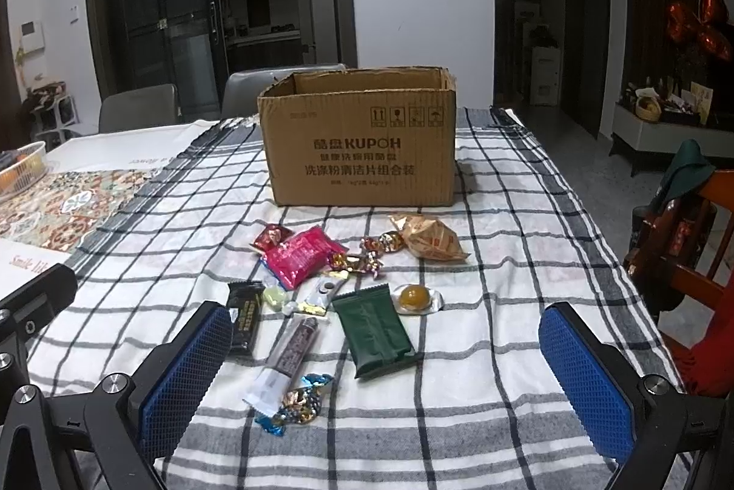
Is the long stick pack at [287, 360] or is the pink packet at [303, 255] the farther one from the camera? pink packet
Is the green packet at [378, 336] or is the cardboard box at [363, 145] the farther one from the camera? cardboard box
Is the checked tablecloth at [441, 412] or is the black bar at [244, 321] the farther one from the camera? black bar
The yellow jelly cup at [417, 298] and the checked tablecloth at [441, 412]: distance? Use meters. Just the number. 0.109
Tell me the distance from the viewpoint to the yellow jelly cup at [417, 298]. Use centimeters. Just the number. 31.4
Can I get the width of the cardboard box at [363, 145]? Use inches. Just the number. 9.0
